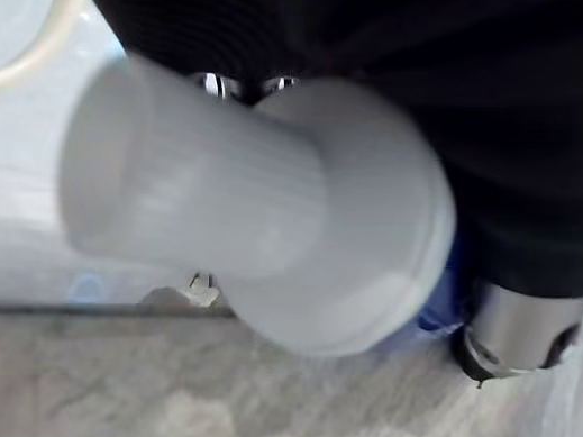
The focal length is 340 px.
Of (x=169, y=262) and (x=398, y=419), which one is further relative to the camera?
(x=398, y=419)

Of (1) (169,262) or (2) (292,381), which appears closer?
(1) (169,262)

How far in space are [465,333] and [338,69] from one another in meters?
0.067

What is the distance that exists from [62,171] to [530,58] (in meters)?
0.062

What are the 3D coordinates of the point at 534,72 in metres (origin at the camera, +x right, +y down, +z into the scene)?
(0.028, -0.017, 0.039)

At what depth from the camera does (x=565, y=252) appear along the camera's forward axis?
0.196 feet

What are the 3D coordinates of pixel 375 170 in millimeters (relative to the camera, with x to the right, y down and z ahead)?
(13, -7, 52)

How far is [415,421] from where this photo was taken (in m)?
0.081

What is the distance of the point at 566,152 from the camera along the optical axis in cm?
4.4

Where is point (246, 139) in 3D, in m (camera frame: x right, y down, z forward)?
(-0.006, -0.011, 0.047)

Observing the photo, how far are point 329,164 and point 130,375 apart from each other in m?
0.067

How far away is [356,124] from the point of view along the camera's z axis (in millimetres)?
54

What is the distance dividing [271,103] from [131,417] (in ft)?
0.212

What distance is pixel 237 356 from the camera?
64mm

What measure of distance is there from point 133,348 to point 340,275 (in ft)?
0.134

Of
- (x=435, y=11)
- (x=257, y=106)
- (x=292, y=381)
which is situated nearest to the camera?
(x=435, y=11)

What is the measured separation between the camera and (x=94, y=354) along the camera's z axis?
0.056 metres

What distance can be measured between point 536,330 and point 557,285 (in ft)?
0.052

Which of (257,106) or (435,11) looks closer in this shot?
(435,11)

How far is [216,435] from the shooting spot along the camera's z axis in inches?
3.17

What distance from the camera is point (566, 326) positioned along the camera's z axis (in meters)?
0.078

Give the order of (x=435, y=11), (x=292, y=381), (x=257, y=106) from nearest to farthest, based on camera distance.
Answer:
(x=435, y=11) → (x=257, y=106) → (x=292, y=381)

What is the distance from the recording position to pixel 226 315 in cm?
6.5
